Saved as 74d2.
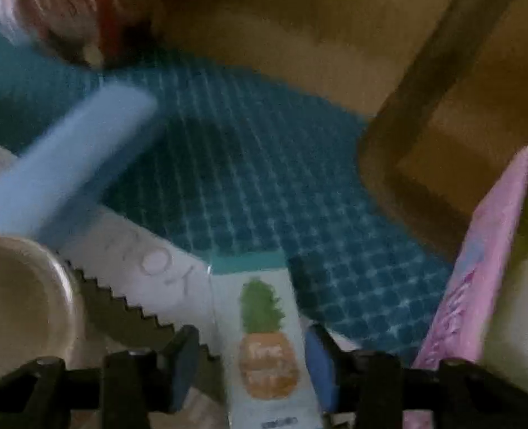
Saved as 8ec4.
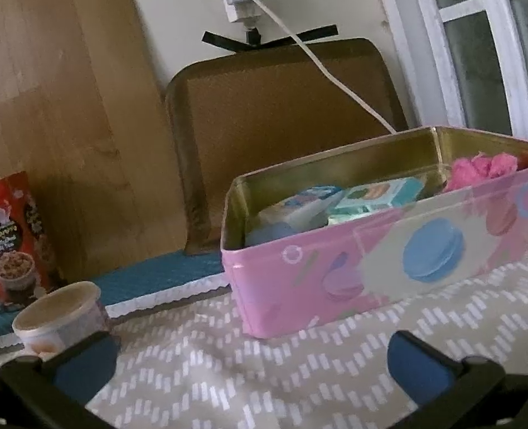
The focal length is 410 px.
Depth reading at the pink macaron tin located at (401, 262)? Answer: 10.3 inches
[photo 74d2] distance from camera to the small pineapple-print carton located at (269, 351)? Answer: 6.7 inches
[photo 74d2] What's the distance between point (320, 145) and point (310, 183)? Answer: 1.5 inches
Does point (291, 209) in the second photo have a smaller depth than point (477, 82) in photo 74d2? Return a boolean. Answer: false
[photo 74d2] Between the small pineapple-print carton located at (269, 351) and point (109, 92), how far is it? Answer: 7.1 inches
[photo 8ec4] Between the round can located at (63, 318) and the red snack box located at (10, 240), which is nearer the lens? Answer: the round can
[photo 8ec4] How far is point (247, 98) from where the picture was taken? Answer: 22.6 inches
